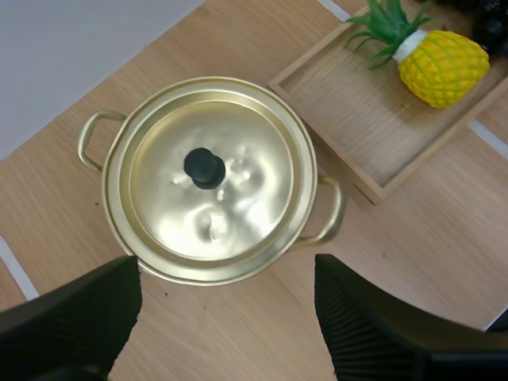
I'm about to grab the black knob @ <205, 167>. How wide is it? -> 3.4 cm
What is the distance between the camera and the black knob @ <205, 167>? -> 21.6 cm
